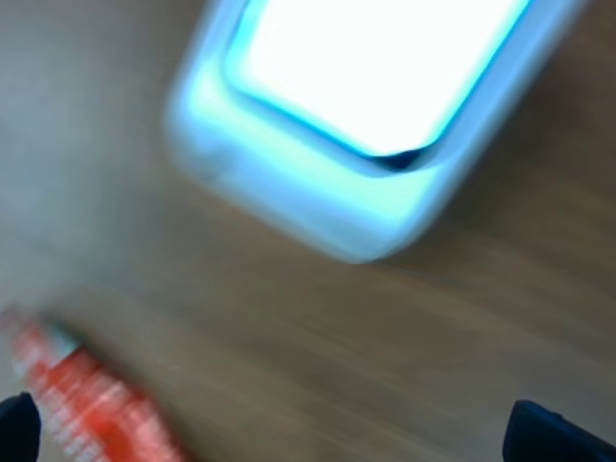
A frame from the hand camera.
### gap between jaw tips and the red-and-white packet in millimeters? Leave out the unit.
148

